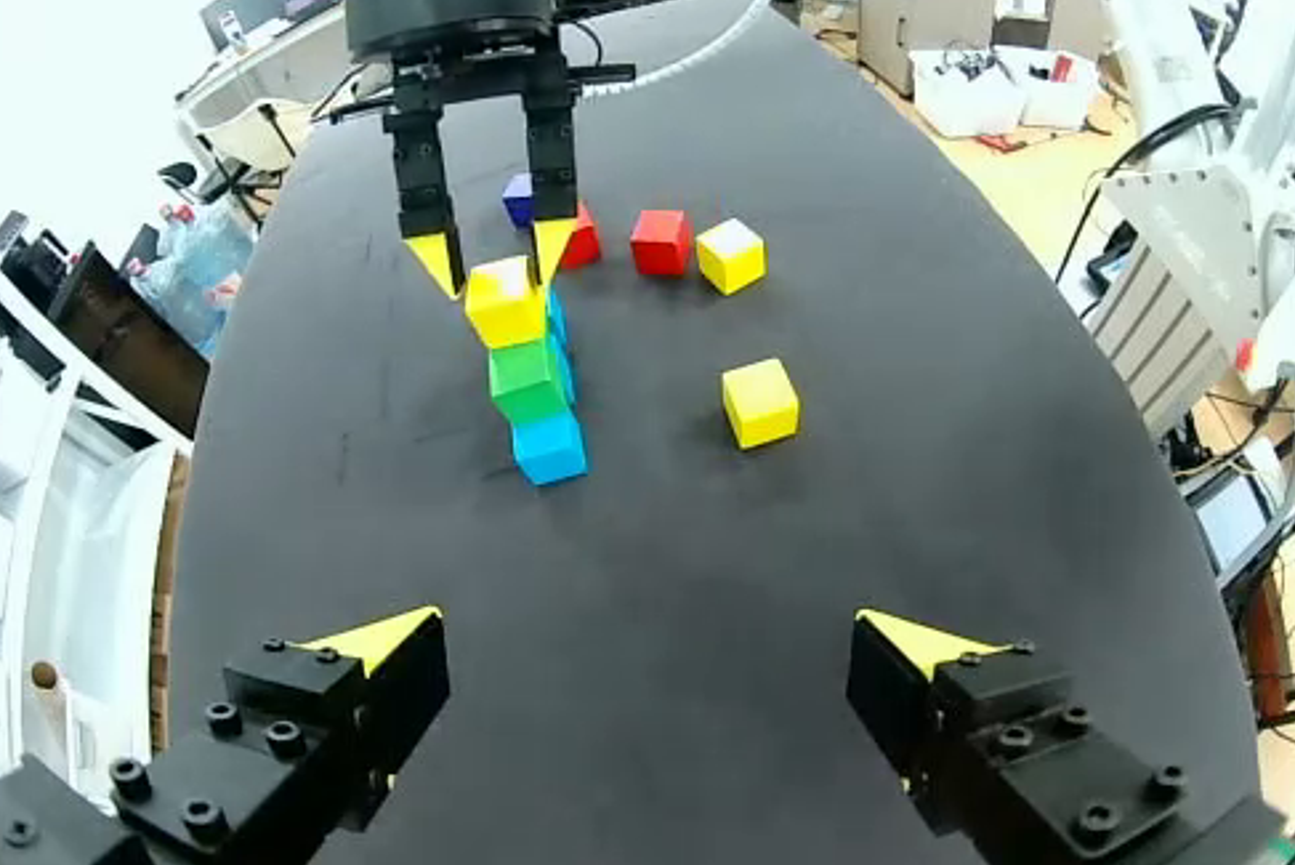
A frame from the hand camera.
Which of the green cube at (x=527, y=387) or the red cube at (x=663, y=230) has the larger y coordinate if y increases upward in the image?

The red cube

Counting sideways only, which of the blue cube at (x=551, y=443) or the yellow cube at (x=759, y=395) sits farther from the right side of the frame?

The blue cube

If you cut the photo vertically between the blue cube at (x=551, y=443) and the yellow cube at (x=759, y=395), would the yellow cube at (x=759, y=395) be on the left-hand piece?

No

